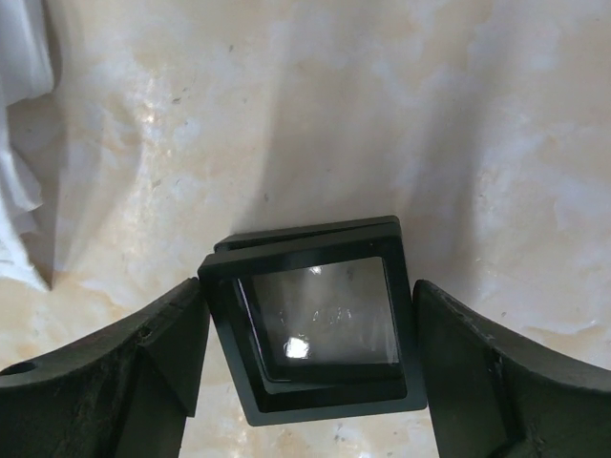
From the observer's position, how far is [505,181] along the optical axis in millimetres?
141

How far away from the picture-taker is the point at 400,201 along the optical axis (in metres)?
0.15

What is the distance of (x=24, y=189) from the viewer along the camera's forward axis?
5.62 inches

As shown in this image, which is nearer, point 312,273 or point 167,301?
point 167,301

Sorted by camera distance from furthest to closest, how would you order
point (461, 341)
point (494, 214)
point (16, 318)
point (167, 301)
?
point (16, 318) → point (494, 214) → point (167, 301) → point (461, 341)

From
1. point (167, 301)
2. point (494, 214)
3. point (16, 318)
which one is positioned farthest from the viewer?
point (16, 318)

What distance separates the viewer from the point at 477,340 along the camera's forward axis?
89 mm

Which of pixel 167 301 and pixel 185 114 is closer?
pixel 167 301

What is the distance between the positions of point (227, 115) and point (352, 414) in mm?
121

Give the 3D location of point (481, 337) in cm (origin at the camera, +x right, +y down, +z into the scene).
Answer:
(3.9, 2.4, 9.0)

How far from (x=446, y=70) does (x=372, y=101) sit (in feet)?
0.09

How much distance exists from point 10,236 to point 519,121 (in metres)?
0.18

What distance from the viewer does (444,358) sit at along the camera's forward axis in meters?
0.11

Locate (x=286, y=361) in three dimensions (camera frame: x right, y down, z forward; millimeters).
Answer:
(-7, 54, 170)

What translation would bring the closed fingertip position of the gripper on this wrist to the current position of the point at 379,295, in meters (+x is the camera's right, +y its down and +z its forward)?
(0.027, 0.004, 0.010)

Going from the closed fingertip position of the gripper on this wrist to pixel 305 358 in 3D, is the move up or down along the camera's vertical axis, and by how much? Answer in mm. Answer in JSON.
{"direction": "down", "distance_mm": 31}

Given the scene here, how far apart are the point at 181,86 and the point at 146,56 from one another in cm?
1.6

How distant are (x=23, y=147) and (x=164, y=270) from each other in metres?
0.08

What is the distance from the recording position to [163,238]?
0.17 meters

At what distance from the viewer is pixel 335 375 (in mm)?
163

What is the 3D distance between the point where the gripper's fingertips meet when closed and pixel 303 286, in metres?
0.01

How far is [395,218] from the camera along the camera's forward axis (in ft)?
0.49

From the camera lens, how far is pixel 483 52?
13.0 centimetres

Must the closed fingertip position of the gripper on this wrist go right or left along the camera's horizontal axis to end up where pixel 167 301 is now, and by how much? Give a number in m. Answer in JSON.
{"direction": "left", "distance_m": 0.041}

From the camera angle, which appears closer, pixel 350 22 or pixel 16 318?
pixel 350 22

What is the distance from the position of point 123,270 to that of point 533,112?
0.17 metres

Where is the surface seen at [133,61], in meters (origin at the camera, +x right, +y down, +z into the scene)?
(-0.063, -0.062, 0.154)
